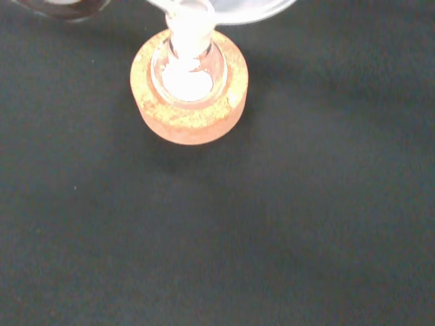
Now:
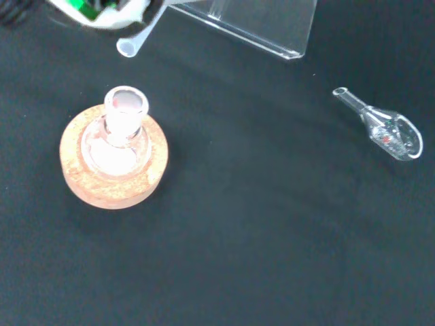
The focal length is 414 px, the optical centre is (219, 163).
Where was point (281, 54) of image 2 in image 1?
out of view
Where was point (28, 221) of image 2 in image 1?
[113, 165]
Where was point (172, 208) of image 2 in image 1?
[262, 135]
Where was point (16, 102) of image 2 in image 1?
[83, 47]
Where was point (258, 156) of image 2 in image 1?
[355, 64]
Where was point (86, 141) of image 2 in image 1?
[156, 70]
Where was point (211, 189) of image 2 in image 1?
[303, 109]
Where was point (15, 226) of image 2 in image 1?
[101, 172]
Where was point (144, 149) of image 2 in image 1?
[220, 70]
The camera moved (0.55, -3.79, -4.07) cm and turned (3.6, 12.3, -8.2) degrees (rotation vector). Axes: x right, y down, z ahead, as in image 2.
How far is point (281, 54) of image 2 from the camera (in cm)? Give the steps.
In image 1: out of view, so can't triangulate
Depth ≈ 43.4 cm
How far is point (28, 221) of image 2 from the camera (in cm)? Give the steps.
In image 1: (113, 165)
Lens distortion: small
Corrected for the turn = (113, 165) rotated by (-3.6, -12.3, 8.2) degrees = (10, 169)
Parallax in y = 169 − 221 = -52 px
Pixels from centre = 169 − 163 = 6 px
Depth = (focal length × move down − pixels from centre × move ahead) / parallax = (414 × (-3.79) − 6 × (-4.07)) / (-52) = (-1569.06 − (-24.42)) / (-52) = -1544.64 / (-52) = 29.7 cm
